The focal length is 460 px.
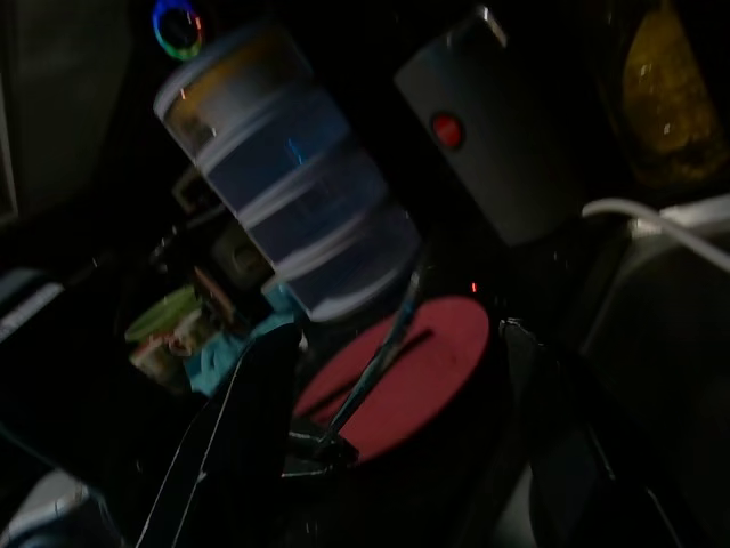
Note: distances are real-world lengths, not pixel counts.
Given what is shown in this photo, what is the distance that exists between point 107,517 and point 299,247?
47.0cm

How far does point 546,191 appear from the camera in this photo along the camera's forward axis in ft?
1.548

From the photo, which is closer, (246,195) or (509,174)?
(509,174)

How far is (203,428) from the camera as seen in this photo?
72 mm

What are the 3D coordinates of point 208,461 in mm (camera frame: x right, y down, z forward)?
(-23, 29, 67)

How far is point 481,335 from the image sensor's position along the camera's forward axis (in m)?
0.372

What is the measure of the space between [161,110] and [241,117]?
0.123m

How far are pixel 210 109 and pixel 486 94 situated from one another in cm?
36.5

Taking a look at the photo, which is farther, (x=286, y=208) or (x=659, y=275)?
(x=286, y=208)

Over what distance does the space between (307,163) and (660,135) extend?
404 millimetres

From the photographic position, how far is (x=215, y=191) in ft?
2.187

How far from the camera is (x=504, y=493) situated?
286mm

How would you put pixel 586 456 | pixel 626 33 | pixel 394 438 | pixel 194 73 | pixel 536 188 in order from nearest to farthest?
pixel 586 456 → pixel 394 438 → pixel 626 33 → pixel 536 188 → pixel 194 73

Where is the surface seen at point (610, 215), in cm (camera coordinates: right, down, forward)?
(24.5, -4.9, 45.6)

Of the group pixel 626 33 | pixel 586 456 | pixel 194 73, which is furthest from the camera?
pixel 194 73

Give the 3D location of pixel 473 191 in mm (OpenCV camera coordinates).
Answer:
(122, -82, 513)

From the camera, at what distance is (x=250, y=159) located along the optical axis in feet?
2.047

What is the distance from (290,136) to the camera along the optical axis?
2.038 feet

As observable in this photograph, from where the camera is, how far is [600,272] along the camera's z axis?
41.2cm

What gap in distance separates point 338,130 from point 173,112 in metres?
0.226

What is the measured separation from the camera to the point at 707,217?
15.68 inches

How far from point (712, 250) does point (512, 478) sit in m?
0.259

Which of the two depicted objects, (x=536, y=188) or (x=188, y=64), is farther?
(x=188, y=64)
